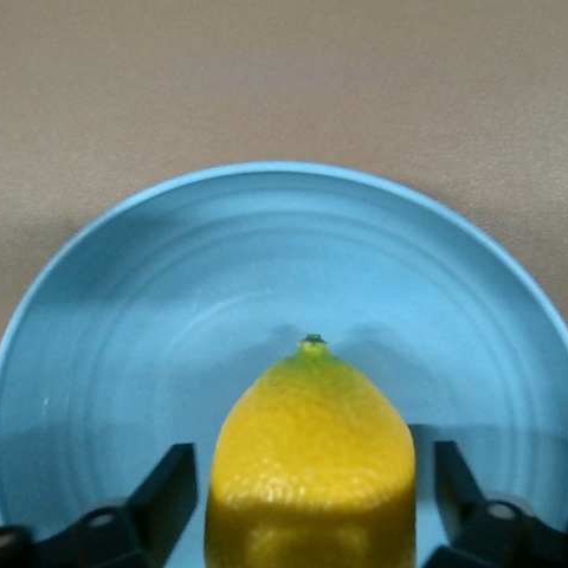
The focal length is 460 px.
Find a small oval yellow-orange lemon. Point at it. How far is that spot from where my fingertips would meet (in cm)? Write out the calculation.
Where the fingertips would meet: at (315, 452), depth ≈ 16.4 cm
Small oval yellow-orange lemon: at (310, 466), depth ≈ 10.9 cm
Forward = object depth - fingertip depth = 10.9 - 16.4 = -5.5 cm
Right of the fingertips ≈ 0.2 cm
Down from the fingertips ≈ -1.7 cm
Straight-line distance = √(forward² + right² + down²) = √((-5.5)² + 0.2² + (-1.7)²) = 5.8 cm
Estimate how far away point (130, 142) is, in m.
0.159
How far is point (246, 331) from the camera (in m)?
0.157
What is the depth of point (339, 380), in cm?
12.6
